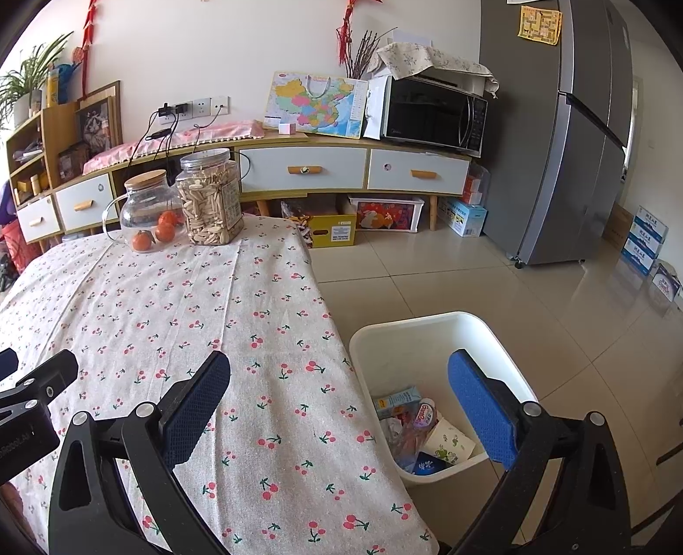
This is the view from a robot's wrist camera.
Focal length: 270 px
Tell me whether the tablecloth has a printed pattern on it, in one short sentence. Yes, the tablecloth has a printed pattern.
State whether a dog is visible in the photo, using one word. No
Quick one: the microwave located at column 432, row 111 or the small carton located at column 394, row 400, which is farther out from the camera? Depth comparison of the small carton located at column 394, row 400 and the microwave located at column 432, row 111: the farther is the microwave.
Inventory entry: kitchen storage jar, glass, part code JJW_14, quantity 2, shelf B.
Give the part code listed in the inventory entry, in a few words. JJW_14
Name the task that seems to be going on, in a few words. Putting trash into a bin
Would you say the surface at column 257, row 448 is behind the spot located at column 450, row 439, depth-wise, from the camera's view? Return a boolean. false
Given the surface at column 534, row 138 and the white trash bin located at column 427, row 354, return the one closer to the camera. Comparing how far the surface at column 534, row 138 and the white trash bin located at column 427, row 354 are from the camera, the nearer is the white trash bin located at column 427, row 354.
